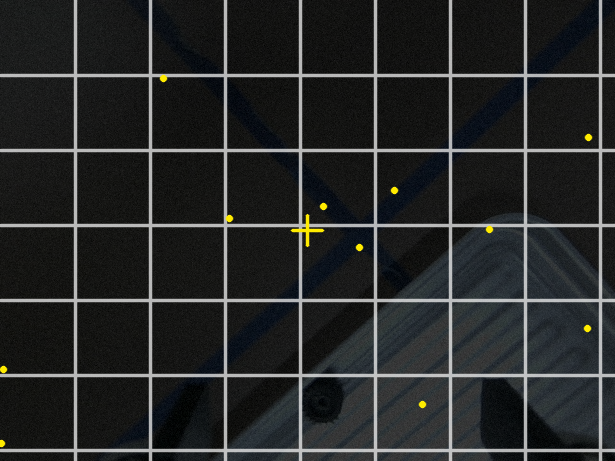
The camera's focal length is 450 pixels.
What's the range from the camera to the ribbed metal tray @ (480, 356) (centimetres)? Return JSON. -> {"value_cm": 22.6}
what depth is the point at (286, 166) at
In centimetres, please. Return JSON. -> {"value_cm": 21.9}
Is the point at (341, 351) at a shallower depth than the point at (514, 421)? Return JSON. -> {"value": false}
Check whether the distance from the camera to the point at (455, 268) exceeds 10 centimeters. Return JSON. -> {"value": true}
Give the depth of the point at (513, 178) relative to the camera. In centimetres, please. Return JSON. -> {"value_cm": 21.5}
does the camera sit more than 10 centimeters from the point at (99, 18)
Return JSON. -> {"value": true}
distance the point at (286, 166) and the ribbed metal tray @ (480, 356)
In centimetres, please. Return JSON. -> {"value_cm": 13.7}
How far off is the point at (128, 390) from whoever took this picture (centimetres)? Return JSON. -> {"value_cm": 24.0}
